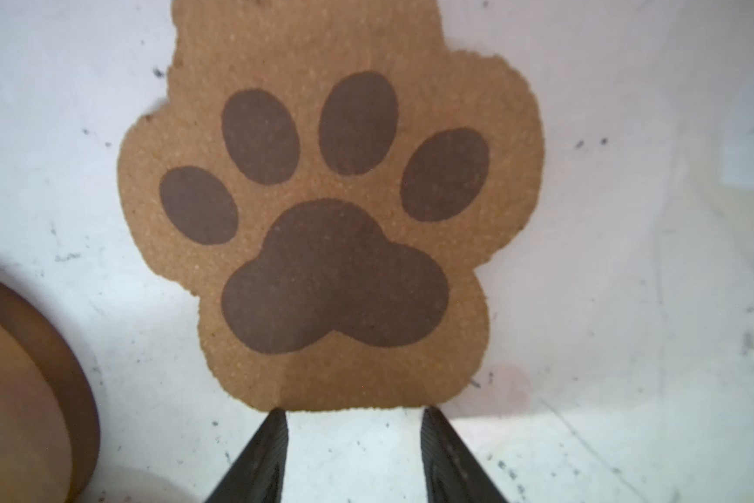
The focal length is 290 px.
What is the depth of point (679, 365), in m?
0.089
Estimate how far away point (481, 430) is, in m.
0.100
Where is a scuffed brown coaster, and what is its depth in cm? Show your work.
Position in the image: (329, 175)
Edges: (120, 195), (537, 195)
Span in the image = 537 - 120 = 417 px
Actual span: about 12.2 cm
Distance from the camera = focal length * actual span / span in the image = 290 * 12.2 / 417 = 8.5 cm
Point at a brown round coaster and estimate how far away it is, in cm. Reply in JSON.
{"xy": [21, 416], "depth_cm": 10.5}
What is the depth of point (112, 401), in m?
0.114
